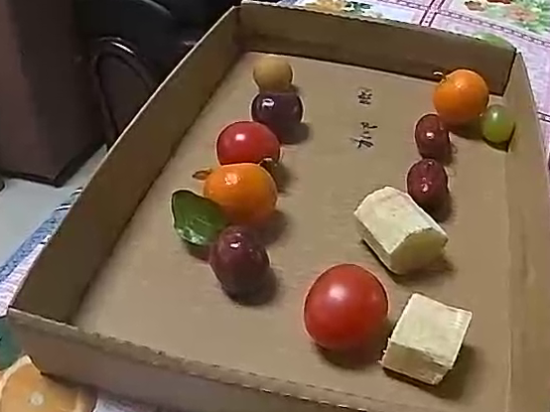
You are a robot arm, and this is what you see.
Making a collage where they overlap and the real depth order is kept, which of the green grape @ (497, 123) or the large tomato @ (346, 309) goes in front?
the large tomato
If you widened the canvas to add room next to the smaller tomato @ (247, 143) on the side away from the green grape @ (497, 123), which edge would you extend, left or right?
left
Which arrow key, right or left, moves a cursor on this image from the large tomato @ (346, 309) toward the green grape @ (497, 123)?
right
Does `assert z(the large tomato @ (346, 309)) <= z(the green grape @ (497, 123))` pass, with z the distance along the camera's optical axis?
yes
